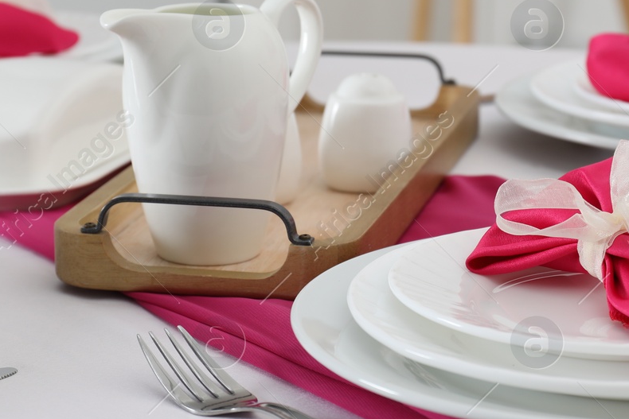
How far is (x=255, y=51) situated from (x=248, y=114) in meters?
0.04

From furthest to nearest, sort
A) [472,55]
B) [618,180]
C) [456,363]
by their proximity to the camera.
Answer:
1. [472,55]
2. [618,180]
3. [456,363]

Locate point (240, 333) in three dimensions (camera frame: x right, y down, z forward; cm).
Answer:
(-4, 7, 66)

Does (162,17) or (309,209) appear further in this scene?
(309,209)

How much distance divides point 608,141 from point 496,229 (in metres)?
0.36

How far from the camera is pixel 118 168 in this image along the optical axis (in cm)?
96

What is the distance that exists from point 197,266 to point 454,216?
212mm

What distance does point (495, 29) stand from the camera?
3.44 m

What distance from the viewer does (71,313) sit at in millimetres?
726

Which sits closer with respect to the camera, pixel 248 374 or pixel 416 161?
pixel 248 374

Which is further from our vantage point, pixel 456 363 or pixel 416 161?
pixel 416 161

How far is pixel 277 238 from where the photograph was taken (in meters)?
0.82

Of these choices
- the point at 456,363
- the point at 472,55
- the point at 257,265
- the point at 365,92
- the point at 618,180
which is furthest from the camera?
the point at 472,55

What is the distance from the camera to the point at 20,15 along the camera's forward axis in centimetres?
121

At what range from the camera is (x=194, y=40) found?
0.72m

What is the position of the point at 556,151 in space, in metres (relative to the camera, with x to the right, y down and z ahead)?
(0.22, -0.05, 1.05)

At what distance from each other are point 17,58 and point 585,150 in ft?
1.68

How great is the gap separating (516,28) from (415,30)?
363mm

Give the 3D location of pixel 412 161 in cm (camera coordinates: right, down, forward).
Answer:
(8, -4, 90)

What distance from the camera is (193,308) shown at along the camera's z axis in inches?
27.6

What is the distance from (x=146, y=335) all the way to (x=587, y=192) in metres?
0.27

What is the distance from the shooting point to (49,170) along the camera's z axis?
0.93 meters

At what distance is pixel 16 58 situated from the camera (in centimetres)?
103
